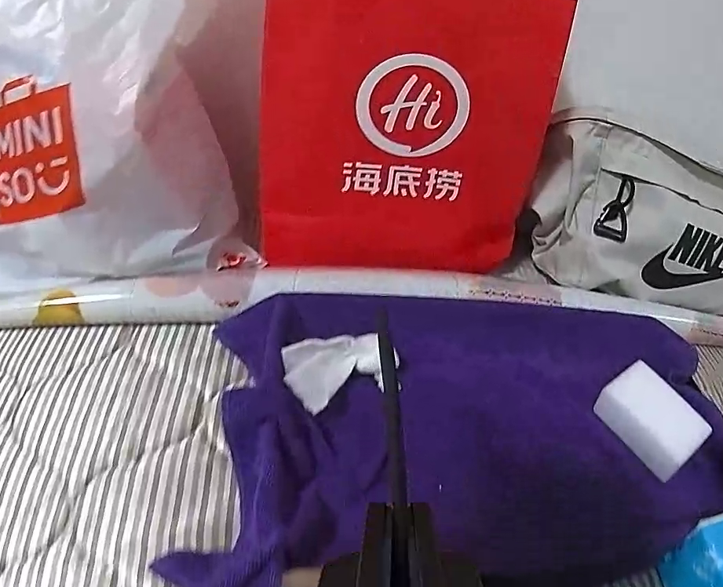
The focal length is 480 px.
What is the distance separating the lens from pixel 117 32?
10.01 inches

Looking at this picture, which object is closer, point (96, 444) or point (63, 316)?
point (96, 444)

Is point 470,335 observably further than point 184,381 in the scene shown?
Yes

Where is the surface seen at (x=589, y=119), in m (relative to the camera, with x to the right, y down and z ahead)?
(0.202, -0.169, 0.388)

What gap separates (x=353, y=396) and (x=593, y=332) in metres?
0.209

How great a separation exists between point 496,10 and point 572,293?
0.245 metres

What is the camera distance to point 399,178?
15.16 inches

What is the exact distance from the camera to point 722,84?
43.7 centimetres

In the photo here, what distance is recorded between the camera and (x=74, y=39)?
246 millimetres

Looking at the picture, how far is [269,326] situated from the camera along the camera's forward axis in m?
0.313

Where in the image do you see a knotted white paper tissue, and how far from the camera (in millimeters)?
[323, 366], 300 millimeters

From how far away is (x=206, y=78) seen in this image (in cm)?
34.8

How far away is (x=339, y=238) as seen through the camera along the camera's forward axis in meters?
0.416

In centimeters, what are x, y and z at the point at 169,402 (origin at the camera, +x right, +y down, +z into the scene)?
(-13.0, 6.8, 29.9)

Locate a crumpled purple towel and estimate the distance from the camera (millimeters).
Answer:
[480, 414], 309 millimeters

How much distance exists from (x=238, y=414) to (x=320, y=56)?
25.3 centimetres

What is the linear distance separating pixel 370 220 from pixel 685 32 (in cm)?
43.4

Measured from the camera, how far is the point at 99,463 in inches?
9.99

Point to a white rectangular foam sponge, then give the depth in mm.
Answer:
(652, 425), 279 mm

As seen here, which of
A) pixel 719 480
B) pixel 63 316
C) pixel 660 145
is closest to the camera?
pixel 719 480
